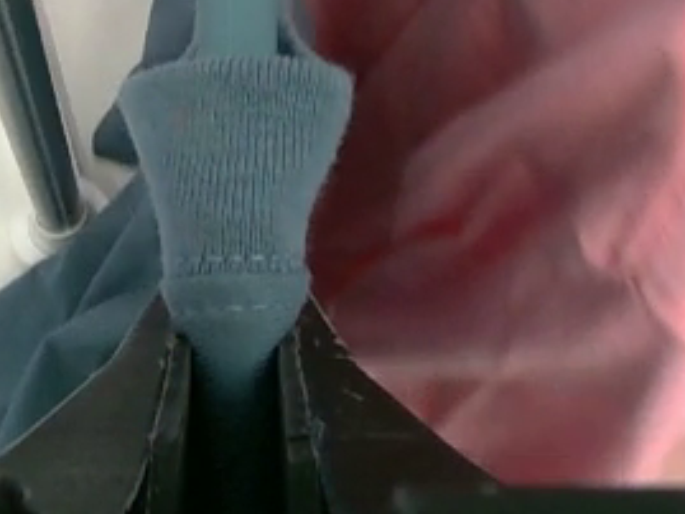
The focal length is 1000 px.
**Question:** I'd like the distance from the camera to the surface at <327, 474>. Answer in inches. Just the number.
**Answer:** 3

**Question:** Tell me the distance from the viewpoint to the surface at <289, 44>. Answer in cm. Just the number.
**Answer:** 13

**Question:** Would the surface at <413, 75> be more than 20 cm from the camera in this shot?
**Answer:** Yes

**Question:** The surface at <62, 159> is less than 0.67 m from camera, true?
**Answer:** Yes

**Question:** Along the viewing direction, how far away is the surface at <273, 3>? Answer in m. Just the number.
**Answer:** 0.13

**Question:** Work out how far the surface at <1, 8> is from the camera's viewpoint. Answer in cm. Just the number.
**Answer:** 30

